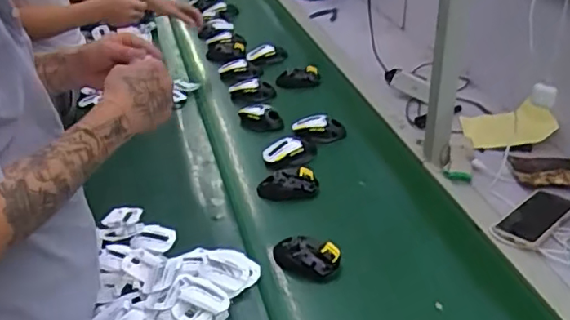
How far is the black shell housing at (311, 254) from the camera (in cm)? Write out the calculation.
Edge pixels: (272, 250), (340, 263)
Physical size ≈ 11.7 cm
Size in the image = √((340 - 272)² + (263 - 250)²) = 69 px
Focal length ≈ 580 px
Depth = focal length × physical size / size in the image = 580 × 11.7 / 69 = 98.3 cm
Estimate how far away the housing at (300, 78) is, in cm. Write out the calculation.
Edge pixels: (275, 84), (319, 74)
Physical size ≈ 12.4 cm
Size in the image = √((319 - 275)² + (84 - 74)²) = 45 px
Depth = focal length × physical size / size in the image = 580 × 12.4 / 45 = 159.8 cm
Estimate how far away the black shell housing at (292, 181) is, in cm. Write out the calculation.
Edge pixels: (256, 189), (318, 181)
Physical size ≈ 12.5 cm
Size in the image = √((318 - 256)² + (189 - 181)²) = 63 px
Depth = focal length × physical size / size in the image = 580 × 12.5 / 63 = 115.1 cm
